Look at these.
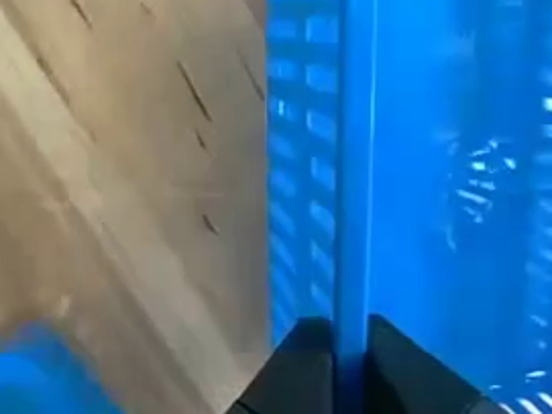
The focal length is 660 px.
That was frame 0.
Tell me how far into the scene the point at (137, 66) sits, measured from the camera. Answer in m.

Roughly 0.148 m.

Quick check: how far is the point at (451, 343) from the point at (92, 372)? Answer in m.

That's roughly 0.097 m.

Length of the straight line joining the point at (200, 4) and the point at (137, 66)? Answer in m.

Just about 0.020 m.

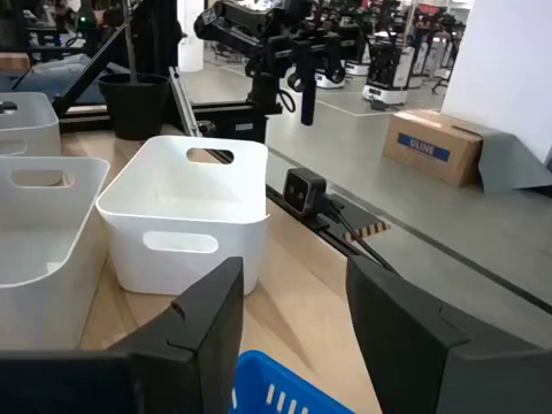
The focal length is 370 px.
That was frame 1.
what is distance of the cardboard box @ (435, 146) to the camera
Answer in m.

Depth: 2.753 m.

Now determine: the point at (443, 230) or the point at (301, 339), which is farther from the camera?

The point at (443, 230) is the more distant one.

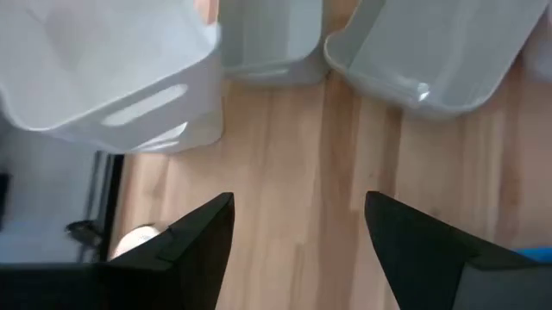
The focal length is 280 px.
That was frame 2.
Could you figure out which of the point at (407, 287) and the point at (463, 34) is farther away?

The point at (463, 34) is deeper.

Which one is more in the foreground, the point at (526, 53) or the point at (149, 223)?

That's the point at (526, 53).

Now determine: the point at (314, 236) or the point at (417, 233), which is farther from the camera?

The point at (314, 236).

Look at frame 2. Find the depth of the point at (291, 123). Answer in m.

0.346 m, roughly.

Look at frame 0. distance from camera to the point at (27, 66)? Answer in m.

I'd say 0.142 m.

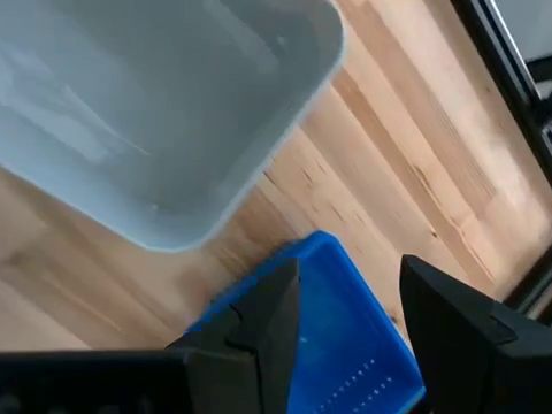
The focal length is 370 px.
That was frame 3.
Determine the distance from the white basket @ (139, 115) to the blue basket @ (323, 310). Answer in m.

Close to 0.210 m.

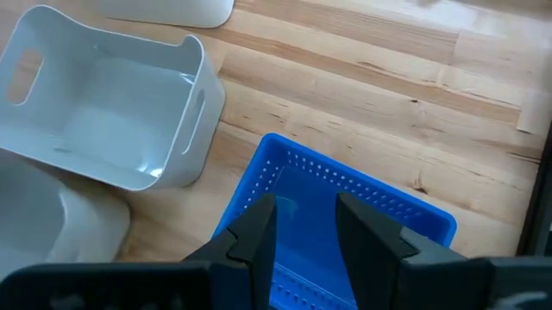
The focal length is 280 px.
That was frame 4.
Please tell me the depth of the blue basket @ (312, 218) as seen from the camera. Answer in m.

Somewhere near 0.270 m.

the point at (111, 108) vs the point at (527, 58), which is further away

The point at (111, 108) lies farther out.

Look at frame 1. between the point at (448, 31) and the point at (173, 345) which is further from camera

The more distant is the point at (448, 31).

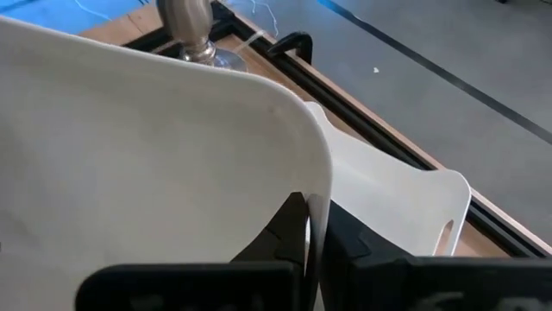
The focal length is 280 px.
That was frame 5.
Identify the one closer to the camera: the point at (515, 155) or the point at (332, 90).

The point at (332, 90) is nearer.

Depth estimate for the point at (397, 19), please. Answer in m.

1.950 m.

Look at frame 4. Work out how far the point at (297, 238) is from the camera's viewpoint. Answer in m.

That's 0.269 m.

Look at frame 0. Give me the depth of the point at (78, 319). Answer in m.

The depth is 0.156 m.

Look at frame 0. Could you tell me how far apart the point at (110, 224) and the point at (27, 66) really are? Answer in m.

I get 0.039 m.

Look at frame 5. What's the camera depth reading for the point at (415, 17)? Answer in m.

About 1.965 m from the camera.

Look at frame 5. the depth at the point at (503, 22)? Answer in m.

Maybe 1.948 m.

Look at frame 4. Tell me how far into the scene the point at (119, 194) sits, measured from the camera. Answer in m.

0.307 m or so.

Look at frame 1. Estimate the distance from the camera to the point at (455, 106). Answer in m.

I'd say 2.914 m.

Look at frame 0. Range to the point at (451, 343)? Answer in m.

I'd estimate 0.184 m.

